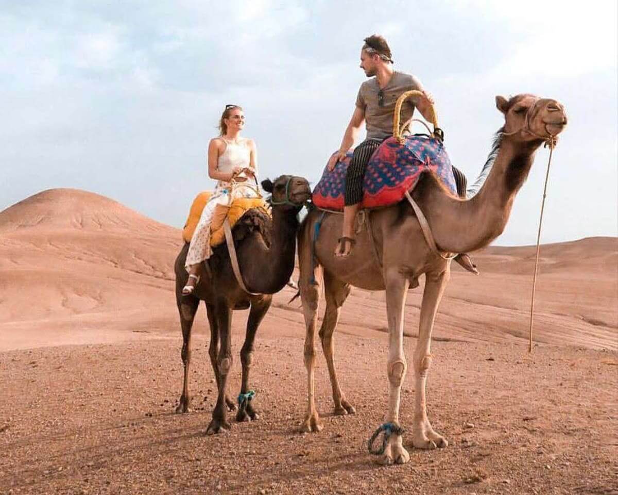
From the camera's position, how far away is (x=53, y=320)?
21.1 meters

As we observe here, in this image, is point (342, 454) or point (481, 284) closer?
point (342, 454)

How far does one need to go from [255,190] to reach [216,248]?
902mm

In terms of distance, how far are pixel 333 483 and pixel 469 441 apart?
5.22 feet

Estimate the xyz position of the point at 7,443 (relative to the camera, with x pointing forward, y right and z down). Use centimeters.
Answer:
(720, -301, 196)

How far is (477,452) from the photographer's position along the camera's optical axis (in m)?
5.98

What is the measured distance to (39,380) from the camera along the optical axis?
10.7 metres

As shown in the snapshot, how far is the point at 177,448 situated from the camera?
6.62 m

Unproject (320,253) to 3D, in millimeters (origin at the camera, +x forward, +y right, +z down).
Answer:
(6863, 105, 61)

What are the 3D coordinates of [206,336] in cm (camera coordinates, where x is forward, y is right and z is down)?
(1694, -240, 209)

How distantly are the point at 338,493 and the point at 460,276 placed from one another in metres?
32.7

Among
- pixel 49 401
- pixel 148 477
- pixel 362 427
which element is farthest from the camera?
pixel 49 401

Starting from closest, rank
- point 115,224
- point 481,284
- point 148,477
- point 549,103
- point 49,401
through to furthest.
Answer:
point 549,103, point 148,477, point 49,401, point 481,284, point 115,224

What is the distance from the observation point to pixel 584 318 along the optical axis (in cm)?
2405

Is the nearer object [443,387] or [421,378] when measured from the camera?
[421,378]

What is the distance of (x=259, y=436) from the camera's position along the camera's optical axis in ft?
22.6

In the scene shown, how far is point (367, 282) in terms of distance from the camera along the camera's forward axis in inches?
261

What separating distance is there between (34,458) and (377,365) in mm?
6366

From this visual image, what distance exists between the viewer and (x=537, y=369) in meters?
11.4

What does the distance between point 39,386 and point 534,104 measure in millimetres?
8058

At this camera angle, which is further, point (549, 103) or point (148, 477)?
point (148, 477)

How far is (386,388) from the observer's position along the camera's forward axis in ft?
31.3

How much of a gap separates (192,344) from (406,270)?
915 cm
